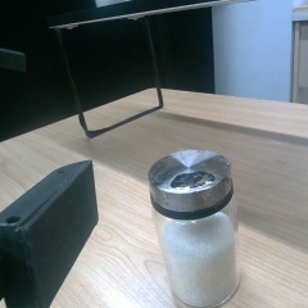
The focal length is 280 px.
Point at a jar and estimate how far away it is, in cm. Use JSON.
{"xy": [195, 227], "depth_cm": 19.6}
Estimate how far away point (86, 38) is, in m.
1.127
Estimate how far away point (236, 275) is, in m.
0.238
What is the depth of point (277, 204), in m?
0.334
